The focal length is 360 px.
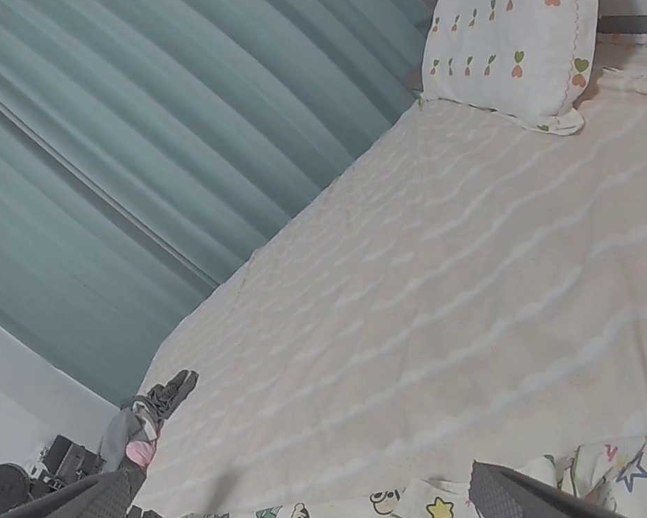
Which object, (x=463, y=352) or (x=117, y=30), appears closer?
(x=463, y=352)

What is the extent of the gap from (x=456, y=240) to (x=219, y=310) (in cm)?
95.4

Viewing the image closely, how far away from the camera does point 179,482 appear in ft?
1.955

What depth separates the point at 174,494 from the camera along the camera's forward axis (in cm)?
57.1

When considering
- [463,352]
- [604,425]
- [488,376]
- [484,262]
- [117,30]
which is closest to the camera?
[604,425]

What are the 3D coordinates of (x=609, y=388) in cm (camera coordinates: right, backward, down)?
(21.9, -22.2, 9.1)

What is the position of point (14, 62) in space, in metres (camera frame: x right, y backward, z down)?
(-1.438, -1.249, -0.990)

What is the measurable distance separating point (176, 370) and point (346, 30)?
1445 mm

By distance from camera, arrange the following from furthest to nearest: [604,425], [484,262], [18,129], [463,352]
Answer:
[18,129] → [484,262] → [463,352] → [604,425]

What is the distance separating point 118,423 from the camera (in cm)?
84.7

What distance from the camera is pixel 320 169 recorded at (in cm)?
156.0

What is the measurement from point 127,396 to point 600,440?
2881 mm

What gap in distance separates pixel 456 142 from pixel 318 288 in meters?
0.409

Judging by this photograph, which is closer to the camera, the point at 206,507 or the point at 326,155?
the point at 206,507

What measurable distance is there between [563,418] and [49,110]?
205.2cm

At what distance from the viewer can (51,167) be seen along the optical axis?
1.511 meters

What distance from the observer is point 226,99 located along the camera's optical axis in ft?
4.638

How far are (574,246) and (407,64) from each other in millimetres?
1342

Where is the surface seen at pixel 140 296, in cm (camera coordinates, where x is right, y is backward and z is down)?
(-104.2, -188.8, 20.2)

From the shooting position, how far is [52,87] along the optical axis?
1.332m

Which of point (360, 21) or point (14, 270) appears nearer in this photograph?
point (360, 21)

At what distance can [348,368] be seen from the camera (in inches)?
19.02

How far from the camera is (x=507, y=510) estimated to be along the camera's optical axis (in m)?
0.068
